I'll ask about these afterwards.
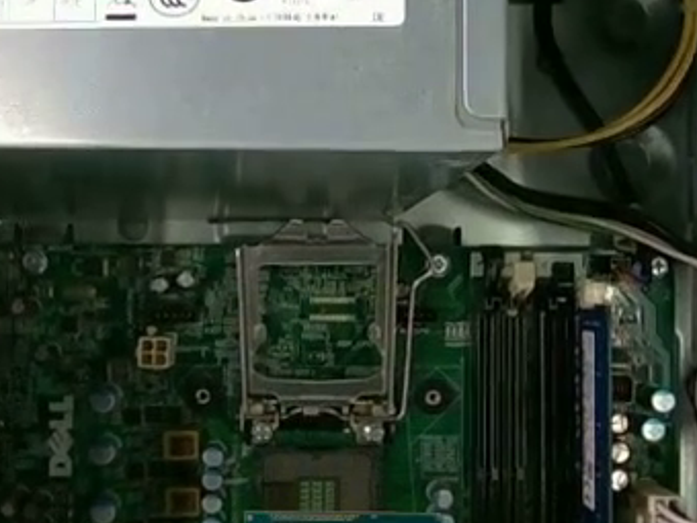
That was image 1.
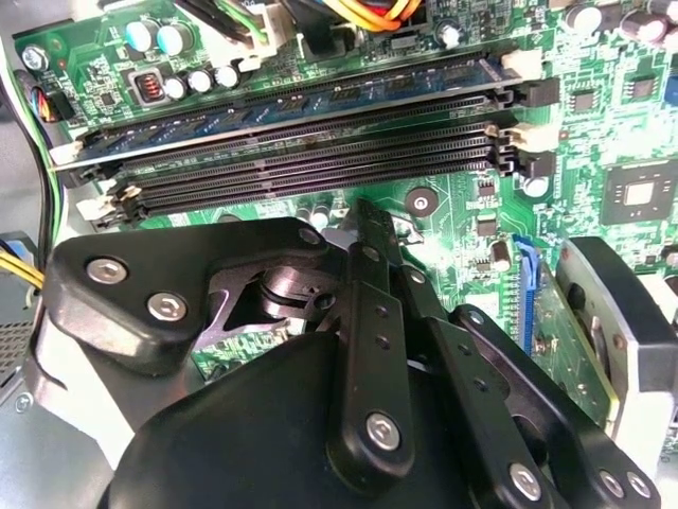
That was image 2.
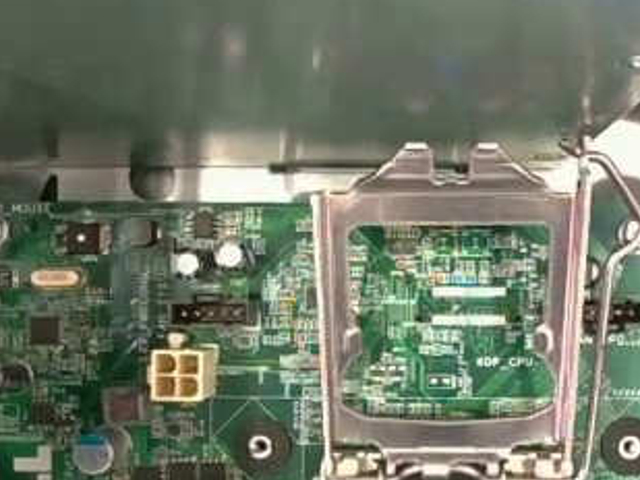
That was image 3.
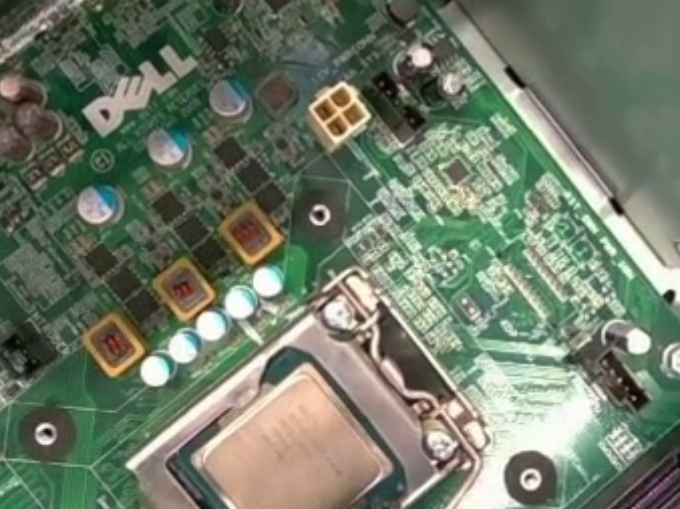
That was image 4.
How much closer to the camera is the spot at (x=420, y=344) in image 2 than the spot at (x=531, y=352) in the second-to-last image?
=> 6.2 cm
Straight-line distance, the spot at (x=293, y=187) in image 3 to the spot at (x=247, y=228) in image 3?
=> approx. 1.4 cm
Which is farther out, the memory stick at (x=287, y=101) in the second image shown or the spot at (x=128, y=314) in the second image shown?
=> the memory stick at (x=287, y=101) in the second image shown
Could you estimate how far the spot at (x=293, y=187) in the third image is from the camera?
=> approx. 17.7 cm
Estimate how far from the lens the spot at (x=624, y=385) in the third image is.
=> approx. 16.2 cm
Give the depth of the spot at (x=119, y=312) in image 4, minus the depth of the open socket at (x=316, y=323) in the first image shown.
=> -9.8 cm
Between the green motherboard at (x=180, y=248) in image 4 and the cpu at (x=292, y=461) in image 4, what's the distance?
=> approx. 5.2 cm
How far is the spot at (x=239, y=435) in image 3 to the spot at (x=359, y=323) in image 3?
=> approx. 3.3 cm
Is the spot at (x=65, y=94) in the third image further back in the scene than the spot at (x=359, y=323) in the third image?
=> no
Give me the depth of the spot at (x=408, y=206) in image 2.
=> approx. 15.4 cm
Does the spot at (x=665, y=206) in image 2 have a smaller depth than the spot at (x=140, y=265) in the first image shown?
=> yes
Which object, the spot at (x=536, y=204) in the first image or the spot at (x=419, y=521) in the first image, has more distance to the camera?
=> the spot at (x=536, y=204) in the first image
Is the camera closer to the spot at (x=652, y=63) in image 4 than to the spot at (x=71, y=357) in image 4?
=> yes
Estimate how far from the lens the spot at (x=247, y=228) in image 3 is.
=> approx. 17.0 cm
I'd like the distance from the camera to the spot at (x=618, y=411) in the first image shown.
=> approx. 26.4 cm
